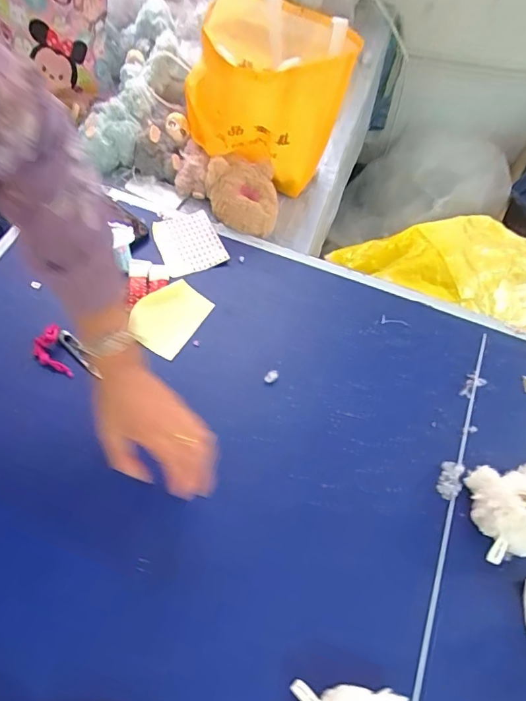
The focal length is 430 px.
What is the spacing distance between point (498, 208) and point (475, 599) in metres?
1.156

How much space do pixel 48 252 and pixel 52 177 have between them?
63 millimetres

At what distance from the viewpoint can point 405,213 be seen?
135.9 cm

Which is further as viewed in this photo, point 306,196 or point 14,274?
point 306,196

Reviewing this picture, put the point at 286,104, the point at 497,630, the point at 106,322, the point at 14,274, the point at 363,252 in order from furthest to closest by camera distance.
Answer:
the point at 363,252
the point at 286,104
the point at 14,274
the point at 497,630
the point at 106,322

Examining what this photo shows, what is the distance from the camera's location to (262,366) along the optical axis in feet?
2.082

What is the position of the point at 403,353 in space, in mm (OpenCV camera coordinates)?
(204, 15, 679)

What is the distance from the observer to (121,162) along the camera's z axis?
812 millimetres

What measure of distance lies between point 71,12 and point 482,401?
2.974ft

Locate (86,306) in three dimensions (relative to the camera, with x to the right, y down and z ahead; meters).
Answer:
(-0.172, -0.039, 0.409)

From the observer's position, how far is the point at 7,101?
30.8 centimetres

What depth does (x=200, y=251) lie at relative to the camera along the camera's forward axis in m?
0.726

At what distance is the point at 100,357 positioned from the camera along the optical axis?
421 millimetres

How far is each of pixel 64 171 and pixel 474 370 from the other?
1.918 feet

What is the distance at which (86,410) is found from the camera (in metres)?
0.572

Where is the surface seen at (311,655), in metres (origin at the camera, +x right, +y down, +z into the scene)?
(0.053, 0.334, 0.428)

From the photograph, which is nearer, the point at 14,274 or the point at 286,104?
the point at 14,274

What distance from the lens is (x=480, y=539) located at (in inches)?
21.00

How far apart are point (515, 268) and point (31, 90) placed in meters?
0.854

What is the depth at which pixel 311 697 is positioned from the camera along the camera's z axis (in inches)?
14.96

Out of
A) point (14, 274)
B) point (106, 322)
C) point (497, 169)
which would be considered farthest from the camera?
point (497, 169)

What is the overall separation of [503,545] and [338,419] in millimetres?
237

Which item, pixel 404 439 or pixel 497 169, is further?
pixel 497 169
